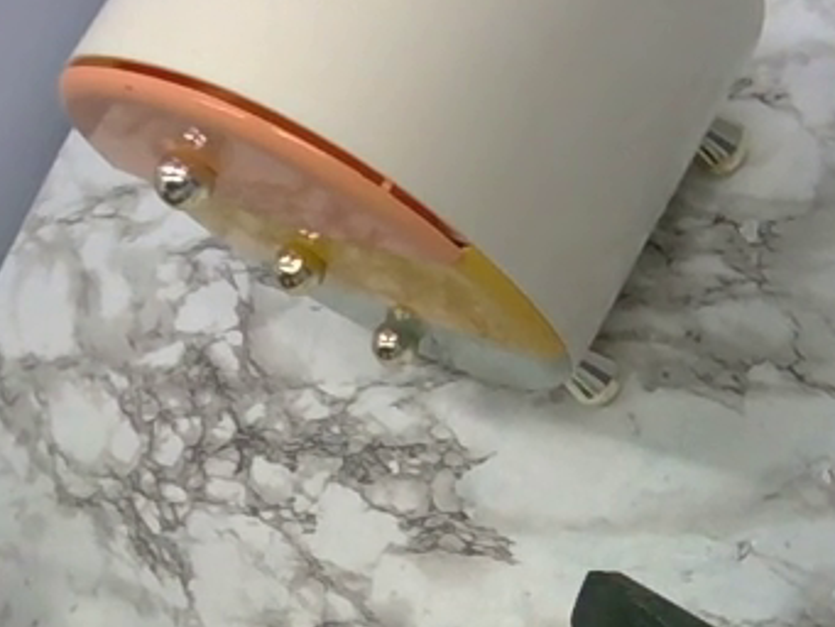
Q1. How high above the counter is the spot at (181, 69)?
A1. It's 25 centimeters up.

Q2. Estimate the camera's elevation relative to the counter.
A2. It's 44 centimeters up.

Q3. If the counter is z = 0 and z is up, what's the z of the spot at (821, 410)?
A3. Its height is 0 centimeters.

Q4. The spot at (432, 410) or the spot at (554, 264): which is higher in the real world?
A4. The spot at (554, 264) is higher.

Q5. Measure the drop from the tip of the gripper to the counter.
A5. The tips are 33 centimeters up.

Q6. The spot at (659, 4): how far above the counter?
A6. It's 15 centimeters up.

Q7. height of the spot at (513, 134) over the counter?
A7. It's 18 centimeters up.

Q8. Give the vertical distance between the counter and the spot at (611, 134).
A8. It's 14 centimeters up.

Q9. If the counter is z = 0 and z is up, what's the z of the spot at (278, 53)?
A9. Its height is 24 centimeters.

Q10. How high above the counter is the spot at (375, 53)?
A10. It's 23 centimeters up.

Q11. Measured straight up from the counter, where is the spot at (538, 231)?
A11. It's 15 centimeters up.

